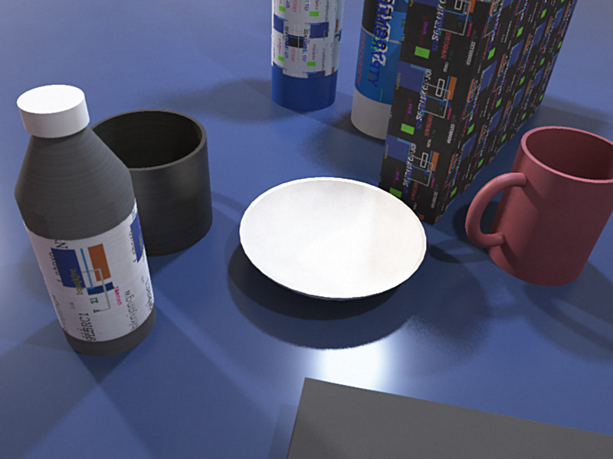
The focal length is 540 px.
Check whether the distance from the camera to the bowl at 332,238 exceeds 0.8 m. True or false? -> false
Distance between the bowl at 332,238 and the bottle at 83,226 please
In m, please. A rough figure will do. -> Measured point to point, the bowl at 332,238 and the bottle at 83,226 are 0.21 m apart.
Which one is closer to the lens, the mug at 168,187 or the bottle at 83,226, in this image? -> When the mug at 168,187 and the bottle at 83,226 are compared by distance to the camera, the closer is the bottle.
